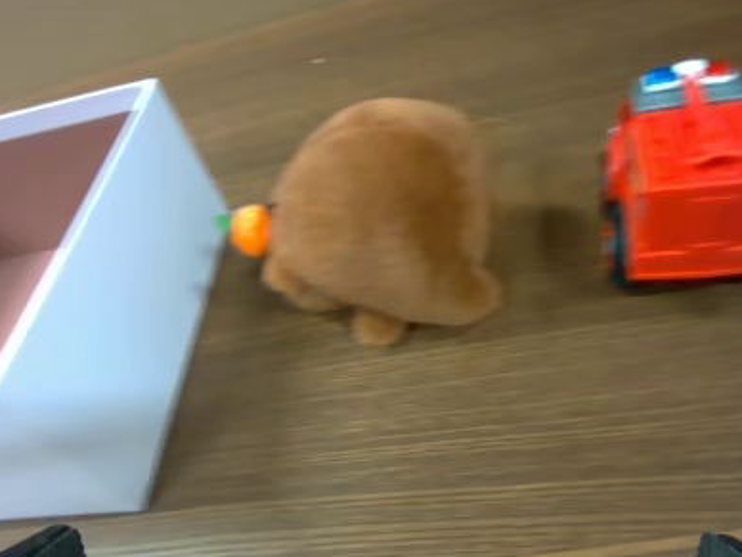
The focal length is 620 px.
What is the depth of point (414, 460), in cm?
24.3
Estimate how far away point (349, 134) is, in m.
0.239
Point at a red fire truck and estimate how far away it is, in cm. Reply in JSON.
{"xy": [697, 175], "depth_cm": 21.0}
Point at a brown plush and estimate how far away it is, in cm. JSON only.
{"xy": [383, 209], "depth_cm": 23.6}
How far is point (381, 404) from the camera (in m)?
0.263
